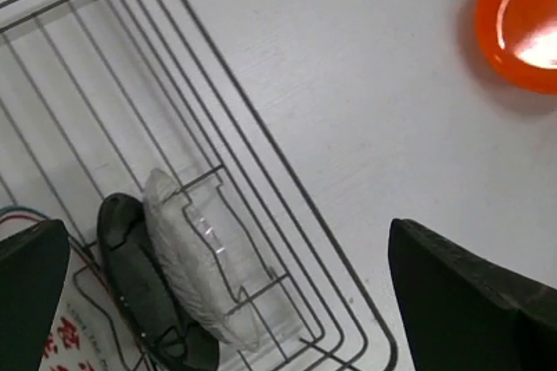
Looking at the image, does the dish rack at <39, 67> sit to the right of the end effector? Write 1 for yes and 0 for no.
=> 0
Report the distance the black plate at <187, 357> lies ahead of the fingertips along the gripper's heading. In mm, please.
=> About 51 millimeters.
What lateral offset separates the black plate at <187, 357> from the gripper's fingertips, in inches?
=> Left 1.3 inches.
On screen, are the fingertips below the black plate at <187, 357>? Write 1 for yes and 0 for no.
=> 0.
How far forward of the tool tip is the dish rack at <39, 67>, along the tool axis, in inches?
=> About 11.1 inches.
